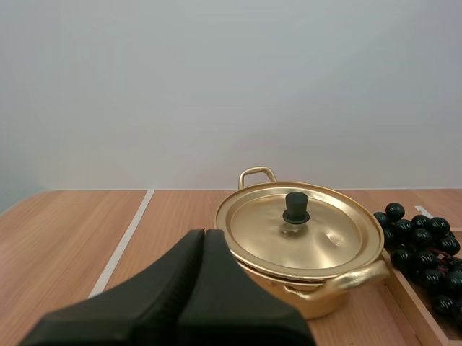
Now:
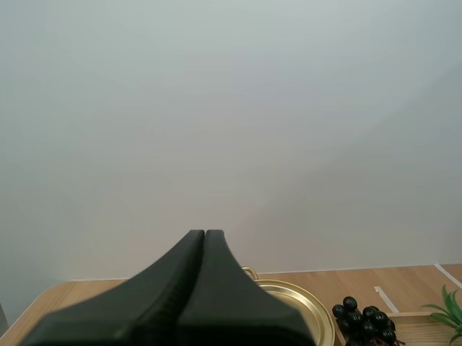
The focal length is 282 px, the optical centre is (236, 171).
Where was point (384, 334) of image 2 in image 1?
[443, 243]
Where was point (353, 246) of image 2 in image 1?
[390, 161]
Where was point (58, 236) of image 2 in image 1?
[35, 135]
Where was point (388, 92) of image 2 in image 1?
out of view
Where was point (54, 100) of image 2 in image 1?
out of view
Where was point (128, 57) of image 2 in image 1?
out of view
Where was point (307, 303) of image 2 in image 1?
[342, 207]
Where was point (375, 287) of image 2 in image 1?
[416, 207]
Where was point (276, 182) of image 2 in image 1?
[303, 69]
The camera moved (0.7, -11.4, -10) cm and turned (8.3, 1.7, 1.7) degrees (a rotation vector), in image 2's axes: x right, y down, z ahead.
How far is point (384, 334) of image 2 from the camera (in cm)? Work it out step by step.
In image 1: (443, 243)
Lens distortion: small
Without the rotation = (443, 243) rotated by (-8.3, -1.7, -1.7) degrees = (442, 280)
Disparity in x = 442 − 384 = 58 px
Pixels from centre = 442 − 236 = 206 px
Depth = (focal length × move right − pixels from centre × move ahead) / disparity = (282 × 0.7 − 206 × (-10)) / 58 = (197.4 − (-2060)) / 58 = 2257.4 / 58 = 38.9 cm
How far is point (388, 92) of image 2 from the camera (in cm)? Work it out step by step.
In image 1: out of view, so can't triangulate
Depth ≈ 49.1 cm
